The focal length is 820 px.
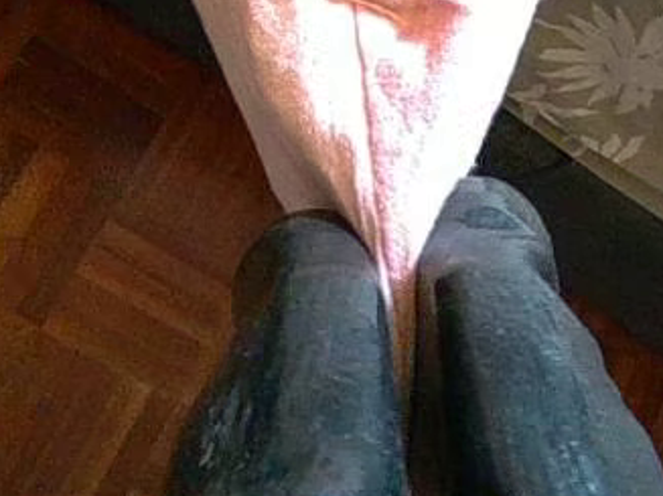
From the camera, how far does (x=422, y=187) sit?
0.082 metres

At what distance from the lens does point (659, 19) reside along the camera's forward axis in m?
0.449

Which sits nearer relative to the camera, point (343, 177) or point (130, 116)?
point (343, 177)

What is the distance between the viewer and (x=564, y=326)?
0.068 m

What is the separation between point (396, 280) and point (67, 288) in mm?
662

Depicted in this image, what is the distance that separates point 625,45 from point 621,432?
460 mm

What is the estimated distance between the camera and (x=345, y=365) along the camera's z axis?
0.204 ft

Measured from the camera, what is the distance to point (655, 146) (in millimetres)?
547

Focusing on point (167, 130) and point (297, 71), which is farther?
point (167, 130)

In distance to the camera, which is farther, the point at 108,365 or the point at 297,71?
the point at 108,365

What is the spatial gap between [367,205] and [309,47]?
20 mm

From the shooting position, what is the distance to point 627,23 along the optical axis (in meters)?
0.459

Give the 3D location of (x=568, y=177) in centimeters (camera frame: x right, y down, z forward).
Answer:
(17.6, -5.3, 60.6)

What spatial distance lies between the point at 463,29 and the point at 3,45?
67.9 cm

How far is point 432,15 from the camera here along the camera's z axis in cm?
8.9

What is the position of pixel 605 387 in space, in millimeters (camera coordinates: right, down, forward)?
(21, 11, 64)

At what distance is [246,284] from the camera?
0.254 ft

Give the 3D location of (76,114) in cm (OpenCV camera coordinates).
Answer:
(-22.7, -11.7, 70.4)

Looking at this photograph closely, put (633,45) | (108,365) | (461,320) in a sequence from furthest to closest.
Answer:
1. (108,365)
2. (633,45)
3. (461,320)

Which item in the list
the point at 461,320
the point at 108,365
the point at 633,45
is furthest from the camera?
the point at 108,365

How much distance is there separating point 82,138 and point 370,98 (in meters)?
0.666

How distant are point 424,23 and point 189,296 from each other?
0.668 m

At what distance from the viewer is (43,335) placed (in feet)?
2.250
